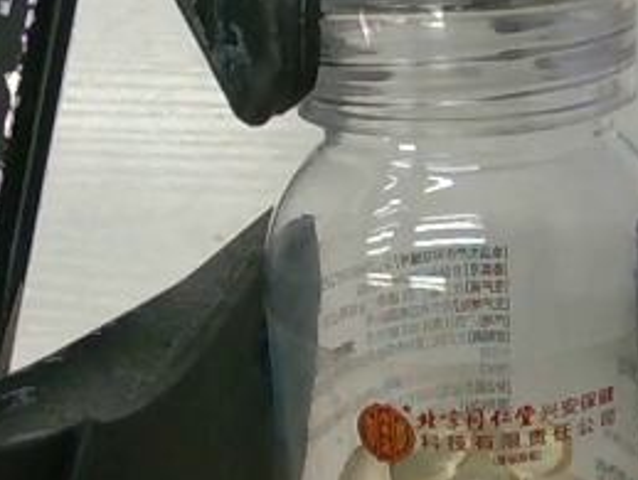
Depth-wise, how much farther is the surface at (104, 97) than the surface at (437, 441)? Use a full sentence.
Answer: The range offset of the surface at (104, 97) beyond the surface at (437, 441) is 10.5 inches.
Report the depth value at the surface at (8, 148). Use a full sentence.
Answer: Along the camera's viewing axis, the surface at (8, 148) is 14.3 inches out.
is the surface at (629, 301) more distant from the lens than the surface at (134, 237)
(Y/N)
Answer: N
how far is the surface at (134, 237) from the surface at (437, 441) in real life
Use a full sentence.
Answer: Measured point to point, the surface at (437, 441) and the surface at (134, 237) are 10.5 inches apart.
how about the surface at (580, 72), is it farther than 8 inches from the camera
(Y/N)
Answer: N
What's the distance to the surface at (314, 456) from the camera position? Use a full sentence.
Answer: The range from the camera to the surface at (314, 456) is 4.2 inches.
